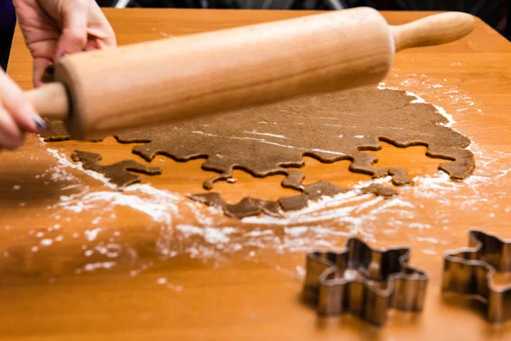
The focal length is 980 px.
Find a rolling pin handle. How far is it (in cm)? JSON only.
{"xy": [433, 30], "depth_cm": 88.5}
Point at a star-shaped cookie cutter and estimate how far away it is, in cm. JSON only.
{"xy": [364, 281], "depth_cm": 69.1}
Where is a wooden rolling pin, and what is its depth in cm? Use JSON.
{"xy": [232, 69], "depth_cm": 78.9}
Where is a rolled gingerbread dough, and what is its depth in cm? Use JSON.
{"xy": [299, 139], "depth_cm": 94.4}
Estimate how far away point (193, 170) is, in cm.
88.6
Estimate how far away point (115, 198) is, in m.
0.833
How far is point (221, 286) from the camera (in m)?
0.728
